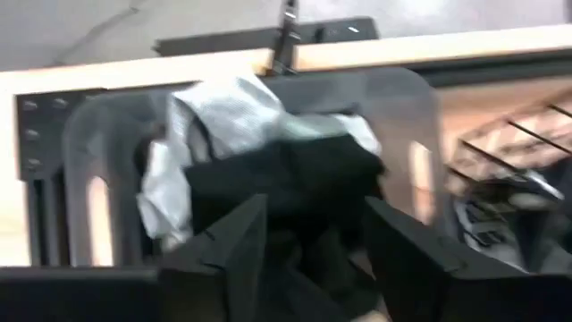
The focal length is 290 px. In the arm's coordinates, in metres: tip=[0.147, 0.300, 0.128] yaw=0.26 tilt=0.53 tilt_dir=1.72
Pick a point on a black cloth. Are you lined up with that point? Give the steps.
Black cloth: at (295, 180)
Spot straight below the gripper: (299, 214)
Gap right in the picture: about -0.002 m
Gap up in the picture: about 0.019 m
Picture right, in the arm's axes = (cos(yaw), sin(yaw)) = (cos(0.26), sin(0.26)) = (0.966, 0.257)
Picture up, in the arm's axes = (-sin(yaw), cos(yaw)) = (-0.257, 0.966)
Move = gap right * picture right + gap up * picture up = -0.002 * (0.966, 0.257) + 0.019 * (-0.257, 0.966) = (-0.007, 0.018) m
Target = tip + move = (0.147, 0.300) + (-0.007, 0.018) = (0.140, 0.318) m
Length of the move = sqrt((-0.007)^2 + 0.018^2) = 0.019 m
Lined up (within 0.02 m)? 0.019 < 0.02, so yes
